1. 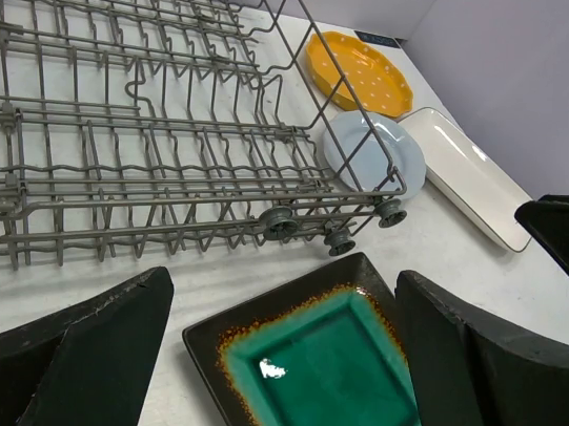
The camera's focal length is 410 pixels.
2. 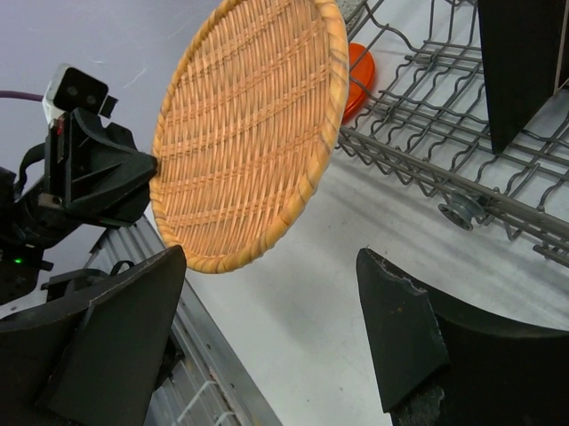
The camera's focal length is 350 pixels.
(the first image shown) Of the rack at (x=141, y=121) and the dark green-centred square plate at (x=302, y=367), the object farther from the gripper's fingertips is the rack.
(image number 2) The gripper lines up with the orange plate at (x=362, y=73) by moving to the right.
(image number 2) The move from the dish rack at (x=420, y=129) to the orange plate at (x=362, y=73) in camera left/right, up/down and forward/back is 5.0 cm left, 9.5 cm up and 7.3 cm forward.
